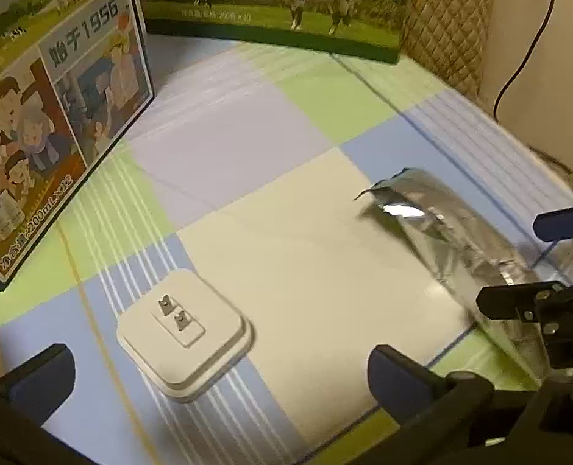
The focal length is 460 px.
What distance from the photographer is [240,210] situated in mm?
321

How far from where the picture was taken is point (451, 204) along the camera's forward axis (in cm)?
26.7

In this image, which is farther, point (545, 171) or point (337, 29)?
point (337, 29)

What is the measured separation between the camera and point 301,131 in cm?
36.9

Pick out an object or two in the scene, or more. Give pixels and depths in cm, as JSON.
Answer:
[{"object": "white plug adapter", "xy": [185, 340], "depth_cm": 23.3}]

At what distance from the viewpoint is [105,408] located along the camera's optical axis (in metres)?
0.237

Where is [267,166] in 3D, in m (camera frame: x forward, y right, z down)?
(0.346, -0.014, -0.051)

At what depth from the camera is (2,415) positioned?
69mm

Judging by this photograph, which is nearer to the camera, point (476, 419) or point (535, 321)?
point (476, 419)

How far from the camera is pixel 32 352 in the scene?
25.2 cm

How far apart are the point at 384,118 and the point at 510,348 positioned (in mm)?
223

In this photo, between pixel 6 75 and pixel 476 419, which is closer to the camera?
pixel 476 419

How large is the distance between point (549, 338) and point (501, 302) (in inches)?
1.68

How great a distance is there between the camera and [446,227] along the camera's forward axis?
25.6 cm

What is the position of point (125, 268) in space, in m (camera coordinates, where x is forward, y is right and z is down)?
(0.291, -0.108, 0.024)

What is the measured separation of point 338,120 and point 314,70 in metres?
0.074

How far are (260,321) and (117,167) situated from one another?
0.571ft

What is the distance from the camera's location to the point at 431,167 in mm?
352
